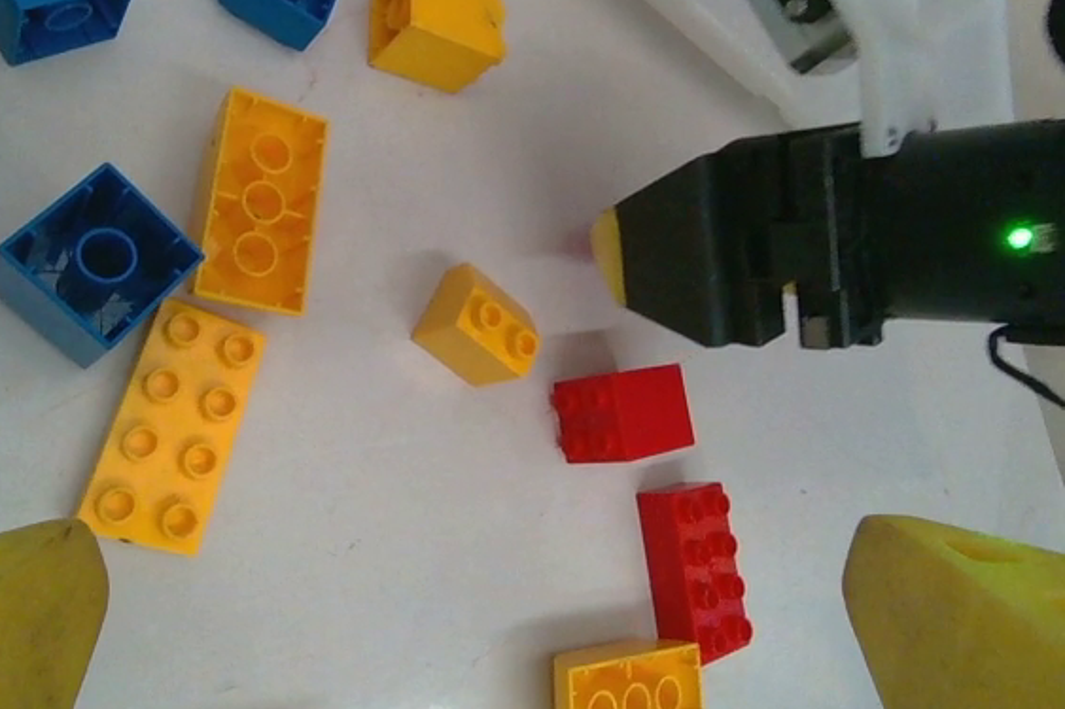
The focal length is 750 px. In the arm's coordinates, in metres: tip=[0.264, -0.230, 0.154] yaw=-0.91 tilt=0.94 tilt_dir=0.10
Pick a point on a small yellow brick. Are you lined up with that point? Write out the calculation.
Small yellow brick: pixel (473, 328)
Going straight down, the gripper lands at: (186, 538)
Offset right in the picture ~ 0.079 m
Offset up in the picture ~ 0.063 m
Picture right, in the arm's axes = (cos(yaw), sin(yaw)) = (cos(-0.91), sin(-0.91)) = (0.614, -0.790)
Picture up, in the arm's axes = (-sin(yaw), cos(yaw)) = (0.790, 0.614)
Move = offset right * picture right + offset up * picture up = 0.079 * (0.614, -0.790) + 0.063 * (0.790, 0.614) = (0.098, -0.024) m
New position = tip + move = (0.264, -0.230) + (0.098, -0.024) = (0.362, -0.254) m
Distance to move = sqrt(0.098**2 + (-0.024)**2) = 0.101 m
Lined up (within 0.02 m)? 0.101 >= 0.02, so no
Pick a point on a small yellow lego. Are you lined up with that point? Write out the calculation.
Small yellow lego: pixel (630, 687)
Going straight down, the gripper lands at: (186, 538)
Offset right in the picture ~ 0.148 m
Offset up in the picture ~ -0.052 m
Picture right, in the arm's axes = (cos(yaw), sin(yaw)) = (cos(-0.91), sin(-0.91)) = (0.614, -0.790)
Picture up, in the arm's axes = (-sin(yaw), cos(yaw)) = (0.790, 0.614)
Move = offset right * picture right + offset up * picture up = 0.148 * (0.614, -0.790) + (-0.052) * (0.790, 0.614) = (0.050, -0.149) m
New position = tip + move = (0.264, -0.230) + (0.050, -0.149) = (0.314, -0.379) m
Distance to move = sqrt(0.050**2 + (-0.149)**2) = 0.157 m
Lined up (within 0.02 m)? 0.157 >= 0.02, so no
